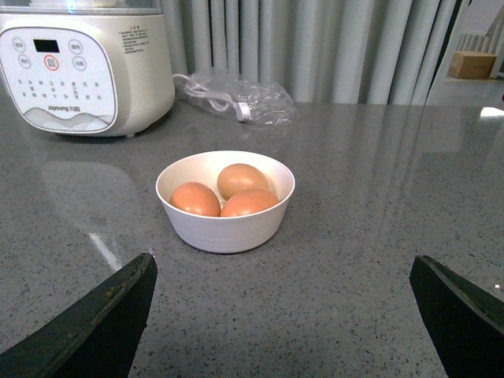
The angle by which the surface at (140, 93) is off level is 88 degrees.
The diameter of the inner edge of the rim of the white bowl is 11cm.
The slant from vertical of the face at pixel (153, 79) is 0 degrees.
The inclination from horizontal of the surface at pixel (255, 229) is 75 degrees.
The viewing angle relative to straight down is 60 degrees.
